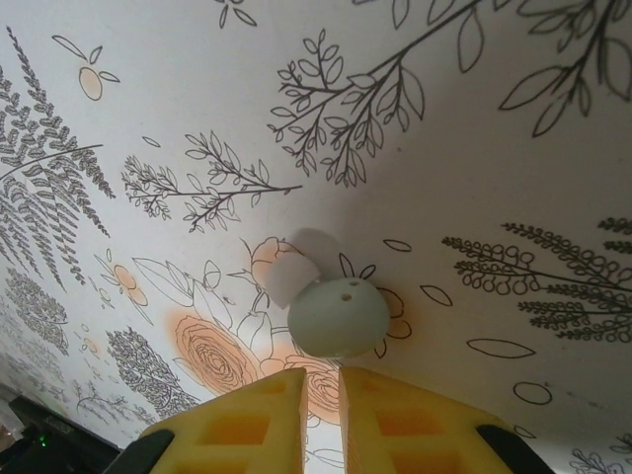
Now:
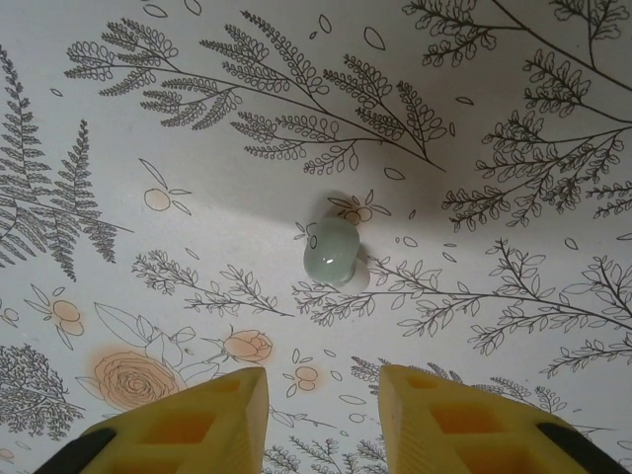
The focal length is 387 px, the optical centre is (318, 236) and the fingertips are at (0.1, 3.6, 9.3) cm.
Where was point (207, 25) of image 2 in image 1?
out of view
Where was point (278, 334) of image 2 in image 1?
[300, 232]
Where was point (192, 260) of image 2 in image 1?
[156, 151]
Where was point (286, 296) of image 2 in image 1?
[272, 151]
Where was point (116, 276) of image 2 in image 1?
[124, 214]
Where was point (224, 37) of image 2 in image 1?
out of view
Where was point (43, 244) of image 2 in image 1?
[74, 202]
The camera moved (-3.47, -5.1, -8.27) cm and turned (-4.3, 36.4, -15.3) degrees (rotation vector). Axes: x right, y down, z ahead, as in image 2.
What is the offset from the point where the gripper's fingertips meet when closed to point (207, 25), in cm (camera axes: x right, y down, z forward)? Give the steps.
Same point in image 1: out of view, so can't triangulate
Depth ≈ 10.1 cm
Right of the camera = (x - centre x) · depth / focal length = (207 - 318) · 10.1 / 387 = -2.9 cm
Down from the camera = (y - centre y) · depth / focal length = (25 - 236) · 10.1 / 387 = -5.5 cm
From the fingertips = (right, down, depth) - fingertips = (-2.9, -5.5, 10.1) - (0.1, 3.6, 9.3) = (-3.0, -9.1, 0.8) cm
Would closing now pinch that exact spot? no
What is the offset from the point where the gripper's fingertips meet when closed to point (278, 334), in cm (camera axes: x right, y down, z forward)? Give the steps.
Same point in image 1: (300, 232)
Lens distortion: small
Corrected for the turn = (300, 232) rotated by (4.3, -36.4, 15.3) degrees = (14, 151)
Parallax in x = 14 - 278 = -264 px
Pixels from centre = 14 - 318 = -304 px
Depth = (focal length · move right - pixels from centre · move ahead) / parallax = (387 · (-3.47) - (-304) · (-8.27)) / (-264) = (-1342.89 - 2514.08) / (-264) = -3856.97 / (-264) = 14.6 cm
Right of the camera = (x - centre x) · depth / focal length = (278 - 318) · 14.6 / 387 = -1.5 cm
Down from the camera = (y - centre y) · depth / focal length = (334 - 236) · 14.6 / 387 = 3.7 cm
From the fingertips = (right, down, depth) - fingertips = (-1.5, 3.7, 14.6) - (0.1, 3.6, 9.3) = (-1.6, 0.1, 5.3) cm
Would closing now pinch that exact spot? no
